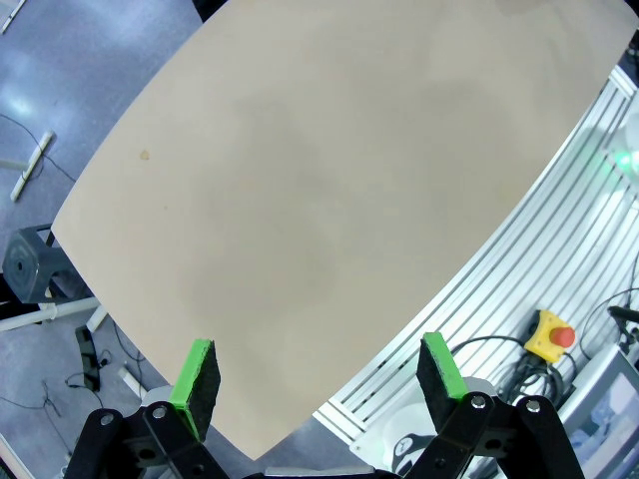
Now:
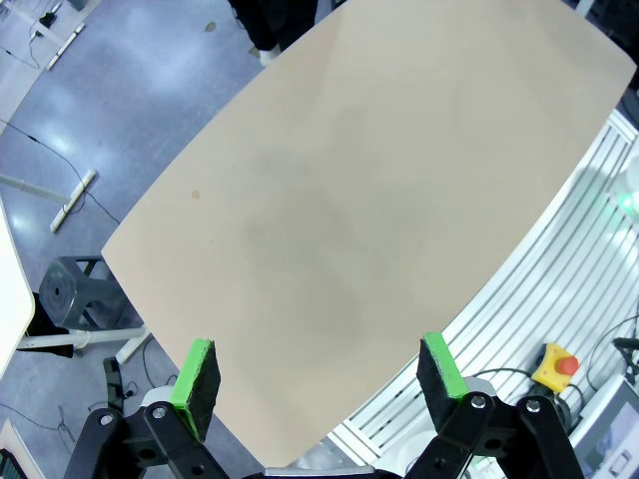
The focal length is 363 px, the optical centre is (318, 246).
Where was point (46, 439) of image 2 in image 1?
[29, 418]
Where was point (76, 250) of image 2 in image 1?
[38, 218]
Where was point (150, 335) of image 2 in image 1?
hidden
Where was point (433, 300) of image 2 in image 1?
[421, 270]
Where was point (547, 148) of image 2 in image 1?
[547, 99]
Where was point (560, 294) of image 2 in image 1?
[554, 257]
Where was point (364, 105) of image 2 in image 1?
[337, 44]
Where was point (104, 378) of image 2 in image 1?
[77, 349]
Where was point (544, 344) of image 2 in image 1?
[537, 311]
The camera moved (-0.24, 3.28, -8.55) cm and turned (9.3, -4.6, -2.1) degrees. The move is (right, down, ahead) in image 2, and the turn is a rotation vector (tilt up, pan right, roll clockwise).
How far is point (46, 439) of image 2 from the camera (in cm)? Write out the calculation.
Match in image 1: (29, 418)
Lens distortion: too large to triangulate
Depth: about 171.6 cm
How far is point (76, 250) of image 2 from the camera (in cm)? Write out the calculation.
Match in image 1: (38, 218)
Lens distortion: too large to triangulate
Depth: about 182.1 cm
